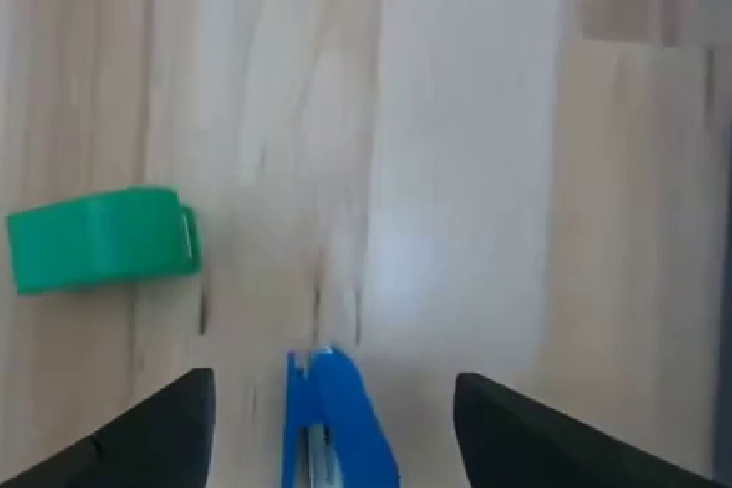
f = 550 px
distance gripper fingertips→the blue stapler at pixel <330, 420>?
Approximately 9 mm.
